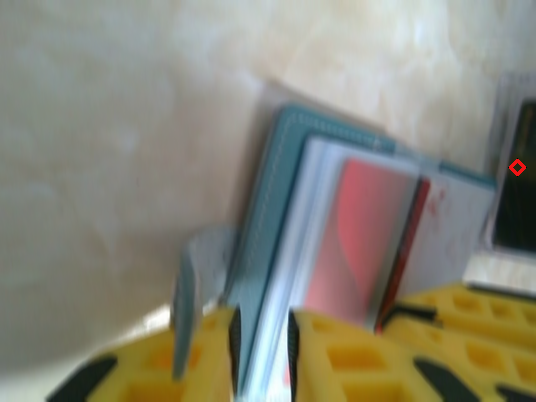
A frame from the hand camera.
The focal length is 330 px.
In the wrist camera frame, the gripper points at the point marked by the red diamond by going up.
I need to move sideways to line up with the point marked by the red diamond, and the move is 139mm to the right.
